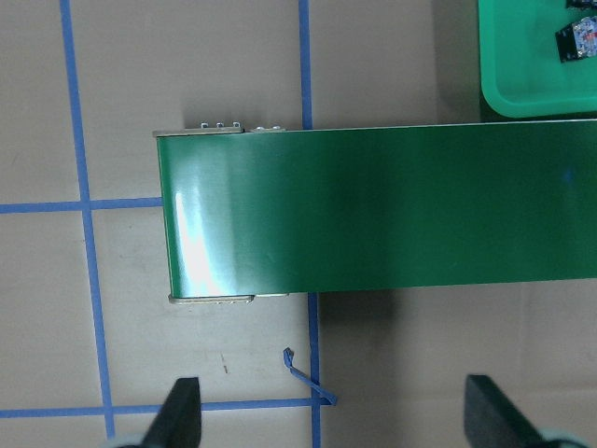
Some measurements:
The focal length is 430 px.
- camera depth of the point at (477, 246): 16 inches
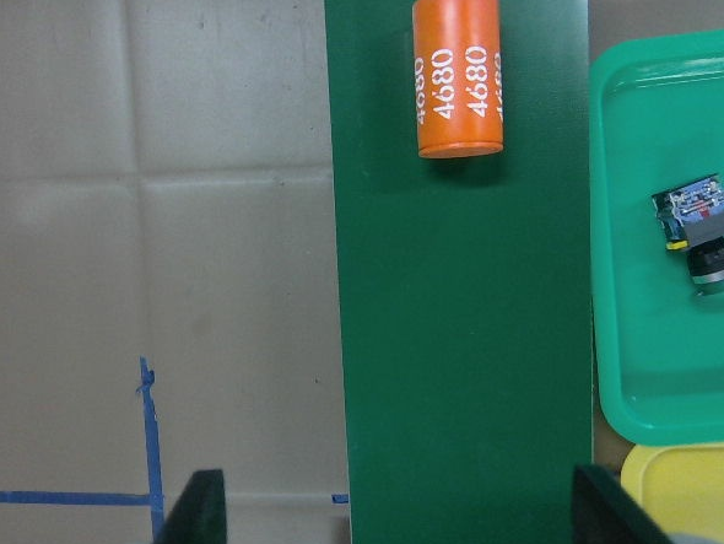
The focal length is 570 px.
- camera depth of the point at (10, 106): 17 inches
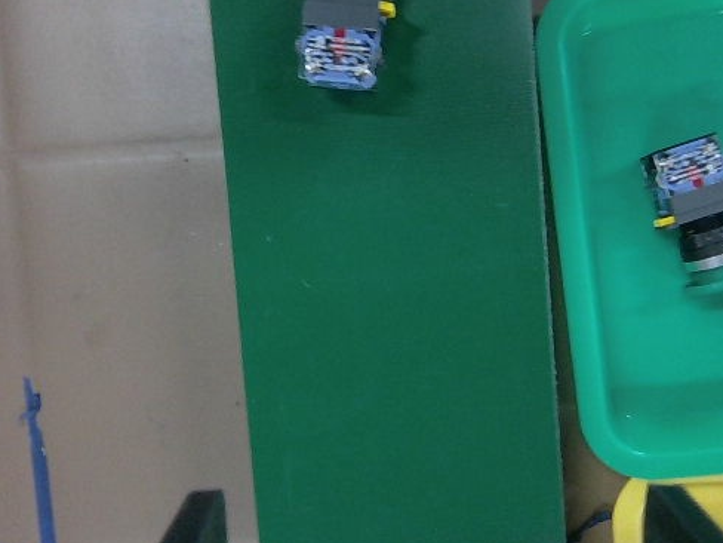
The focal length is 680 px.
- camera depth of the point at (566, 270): 14 inches
